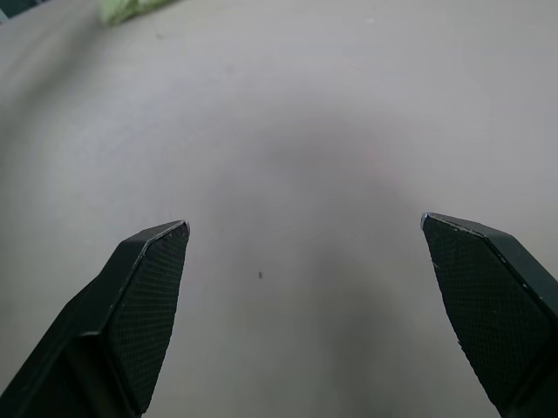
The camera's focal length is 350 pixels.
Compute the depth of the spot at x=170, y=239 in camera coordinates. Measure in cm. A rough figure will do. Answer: 9
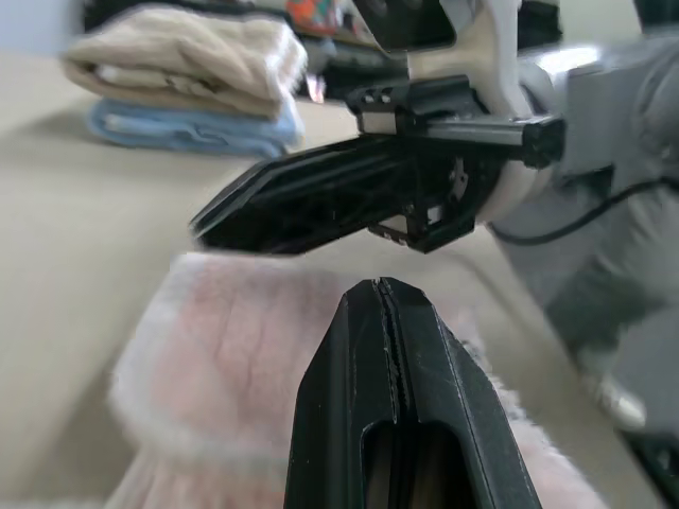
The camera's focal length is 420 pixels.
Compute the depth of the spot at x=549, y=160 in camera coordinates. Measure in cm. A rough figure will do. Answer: 11
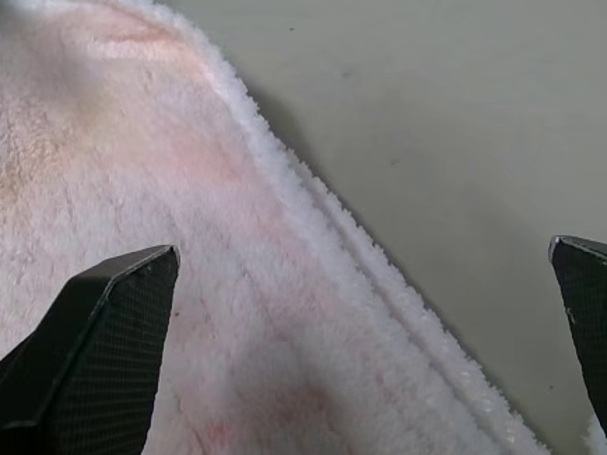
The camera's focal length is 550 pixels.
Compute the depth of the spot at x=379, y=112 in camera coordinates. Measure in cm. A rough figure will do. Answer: 18
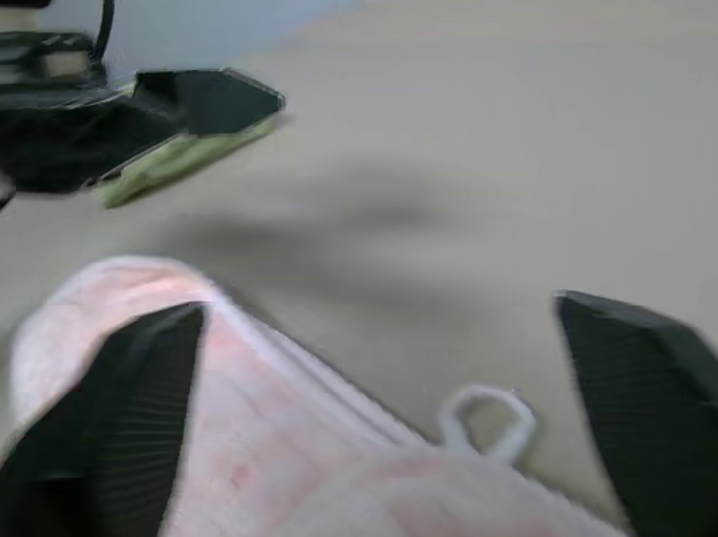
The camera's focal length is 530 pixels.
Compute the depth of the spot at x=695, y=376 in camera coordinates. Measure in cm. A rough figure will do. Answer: 7
